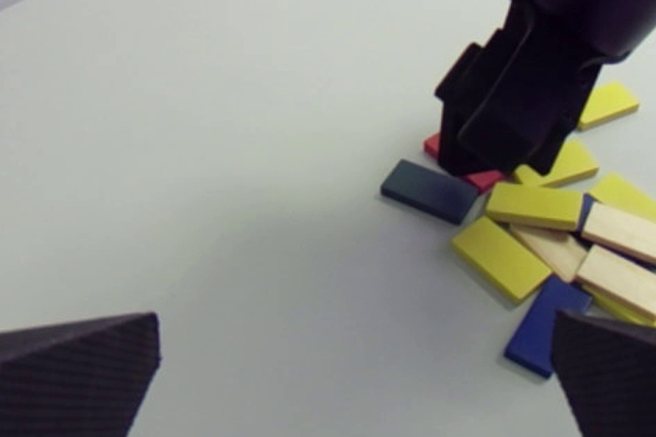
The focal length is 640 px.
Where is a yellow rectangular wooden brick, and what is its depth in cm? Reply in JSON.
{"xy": [524, 205], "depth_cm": 28.0}
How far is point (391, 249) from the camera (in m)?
0.28
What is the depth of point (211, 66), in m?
0.39
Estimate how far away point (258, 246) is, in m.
0.29
